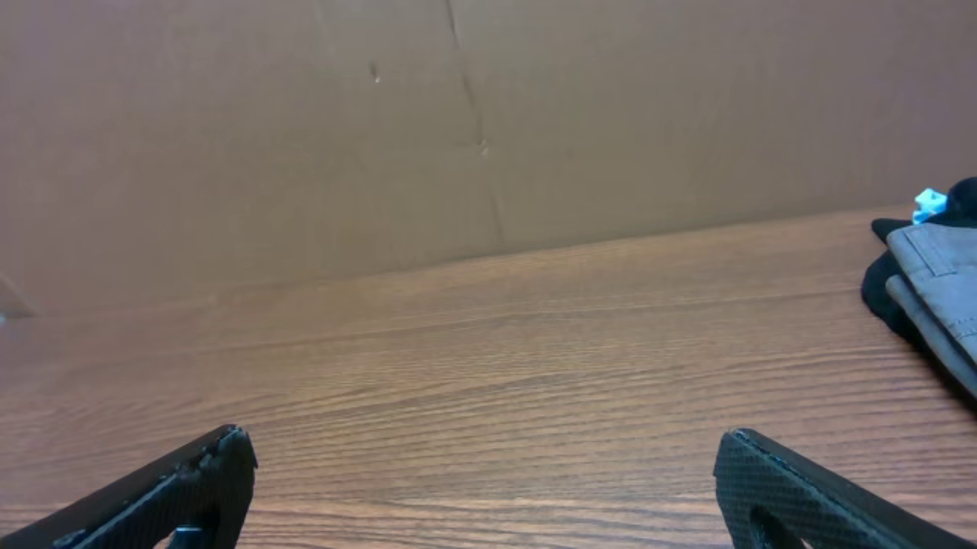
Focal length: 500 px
1. Please find the distance between the grey garment at [951, 356] and the gripper's fingertips.
Options: 292.4 cm | 34.8 cm | 70.8 cm | 143.9 cm
34.8 cm
